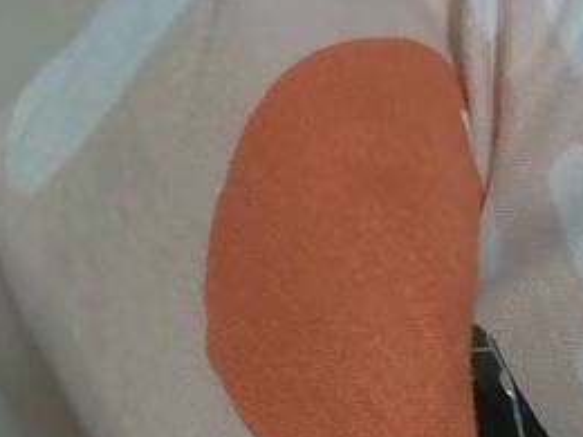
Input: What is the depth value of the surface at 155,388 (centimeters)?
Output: About 7.8 centimeters.
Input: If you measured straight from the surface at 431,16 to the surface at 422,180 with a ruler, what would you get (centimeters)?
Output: About 2.8 centimeters.
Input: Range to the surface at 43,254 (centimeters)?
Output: About 9.4 centimeters.
